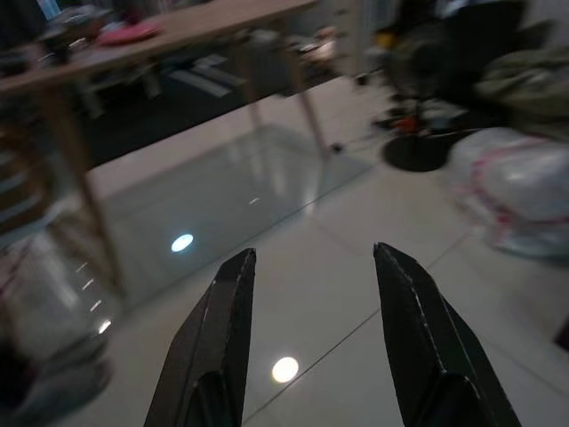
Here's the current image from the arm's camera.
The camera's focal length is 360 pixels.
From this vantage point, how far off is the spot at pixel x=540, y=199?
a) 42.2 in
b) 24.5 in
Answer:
a
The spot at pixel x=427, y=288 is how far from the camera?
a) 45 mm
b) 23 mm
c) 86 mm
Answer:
c
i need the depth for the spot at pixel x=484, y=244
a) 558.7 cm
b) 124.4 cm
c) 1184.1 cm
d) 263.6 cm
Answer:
b
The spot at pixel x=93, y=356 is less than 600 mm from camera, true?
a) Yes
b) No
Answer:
b
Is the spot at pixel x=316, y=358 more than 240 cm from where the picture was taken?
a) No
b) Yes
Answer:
a
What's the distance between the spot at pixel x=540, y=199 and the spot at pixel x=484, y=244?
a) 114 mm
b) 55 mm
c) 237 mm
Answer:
c
